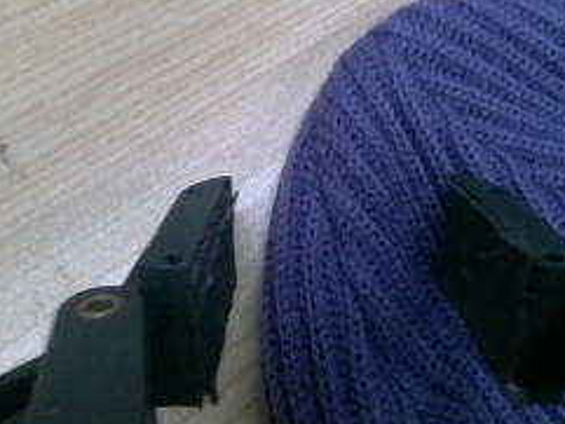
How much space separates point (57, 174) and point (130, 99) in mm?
26

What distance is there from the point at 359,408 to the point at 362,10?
10.1cm

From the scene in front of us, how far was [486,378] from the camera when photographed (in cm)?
9.4

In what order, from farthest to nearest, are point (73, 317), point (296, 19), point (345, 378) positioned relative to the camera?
point (296, 19), point (345, 378), point (73, 317)

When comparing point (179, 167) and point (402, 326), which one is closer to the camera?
point (402, 326)

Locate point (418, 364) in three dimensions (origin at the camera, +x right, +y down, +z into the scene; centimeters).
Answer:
(2.5, 2.8, 9.6)

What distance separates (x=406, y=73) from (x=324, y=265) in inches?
1.89

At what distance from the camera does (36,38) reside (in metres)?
0.133

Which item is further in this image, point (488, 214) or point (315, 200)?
point (315, 200)

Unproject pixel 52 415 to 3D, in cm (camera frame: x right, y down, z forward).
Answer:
(-2.2, 2.0, 5.1)

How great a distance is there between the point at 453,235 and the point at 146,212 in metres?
0.072

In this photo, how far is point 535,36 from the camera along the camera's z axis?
0.114m

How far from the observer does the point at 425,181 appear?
0.101m

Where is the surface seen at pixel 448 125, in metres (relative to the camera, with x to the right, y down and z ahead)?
(0.035, -0.018, 0.107)

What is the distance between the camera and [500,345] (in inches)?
3.05

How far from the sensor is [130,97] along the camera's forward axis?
5.13 inches

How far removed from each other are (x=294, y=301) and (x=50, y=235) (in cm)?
6.5

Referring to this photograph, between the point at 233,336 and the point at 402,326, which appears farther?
the point at 233,336

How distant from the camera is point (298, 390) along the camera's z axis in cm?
9.5

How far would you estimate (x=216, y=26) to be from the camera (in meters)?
0.135

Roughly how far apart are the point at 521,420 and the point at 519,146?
5.5 centimetres

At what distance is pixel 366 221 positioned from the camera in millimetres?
100

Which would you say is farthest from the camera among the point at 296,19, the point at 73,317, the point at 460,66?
the point at 296,19
